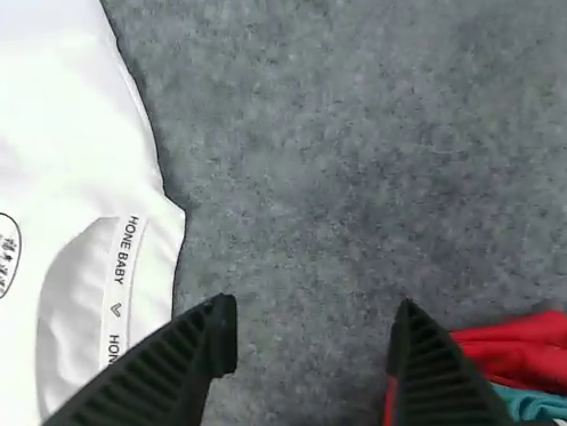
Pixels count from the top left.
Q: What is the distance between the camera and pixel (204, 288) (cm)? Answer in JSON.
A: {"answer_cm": 20.6}
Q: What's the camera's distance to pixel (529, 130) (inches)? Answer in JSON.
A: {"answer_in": 9.1}
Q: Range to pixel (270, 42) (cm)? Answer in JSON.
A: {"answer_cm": 21.0}
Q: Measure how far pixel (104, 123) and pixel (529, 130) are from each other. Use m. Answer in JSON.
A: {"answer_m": 0.181}
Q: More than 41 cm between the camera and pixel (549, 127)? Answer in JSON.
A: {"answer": false}
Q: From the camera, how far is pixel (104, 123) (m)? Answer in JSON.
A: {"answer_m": 0.198}
